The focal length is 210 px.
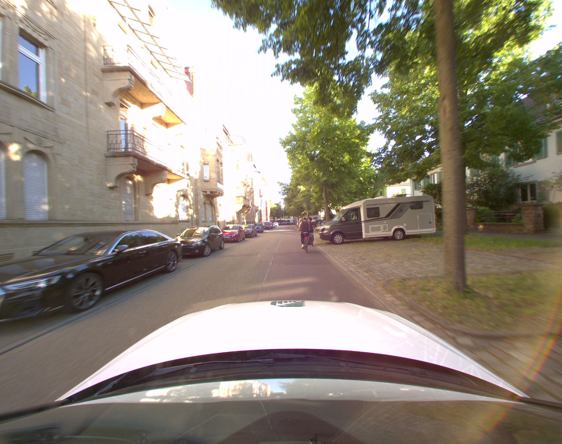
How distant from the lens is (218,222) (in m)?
24.8

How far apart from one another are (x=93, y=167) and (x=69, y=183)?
1.18 meters

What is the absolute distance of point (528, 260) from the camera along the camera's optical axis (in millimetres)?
6013

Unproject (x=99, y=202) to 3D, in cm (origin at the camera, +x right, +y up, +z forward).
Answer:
(-740, 73, 838)

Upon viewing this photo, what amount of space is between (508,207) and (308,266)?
1657 cm

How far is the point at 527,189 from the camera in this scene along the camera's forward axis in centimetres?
1427

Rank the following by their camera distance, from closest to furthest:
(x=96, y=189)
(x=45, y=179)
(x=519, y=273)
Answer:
(x=519, y=273) < (x=45, y=179) < (x=96, y=189)

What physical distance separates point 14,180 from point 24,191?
33 cm

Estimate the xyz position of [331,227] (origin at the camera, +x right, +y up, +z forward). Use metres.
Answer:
(2.84, -0.42, 12.87)

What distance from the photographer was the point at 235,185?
30065 millimetres

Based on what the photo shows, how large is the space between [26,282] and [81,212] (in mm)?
5486

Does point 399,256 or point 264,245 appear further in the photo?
point 264,245

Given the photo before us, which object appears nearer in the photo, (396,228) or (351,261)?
(351,261)

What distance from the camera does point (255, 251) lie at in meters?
11.2

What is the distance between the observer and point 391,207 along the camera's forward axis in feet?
41.5

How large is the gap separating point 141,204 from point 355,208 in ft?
38.9

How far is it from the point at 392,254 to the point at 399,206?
5.32 m

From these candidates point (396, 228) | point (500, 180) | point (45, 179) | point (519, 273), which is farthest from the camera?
point (500, 180)

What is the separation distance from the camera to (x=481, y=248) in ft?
26.1

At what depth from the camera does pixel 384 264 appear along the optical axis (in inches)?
264

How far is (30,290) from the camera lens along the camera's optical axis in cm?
344

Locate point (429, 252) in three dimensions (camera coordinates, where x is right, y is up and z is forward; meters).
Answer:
(5.65, -1.22, 8.24)

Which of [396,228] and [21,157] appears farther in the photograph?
[396,228]
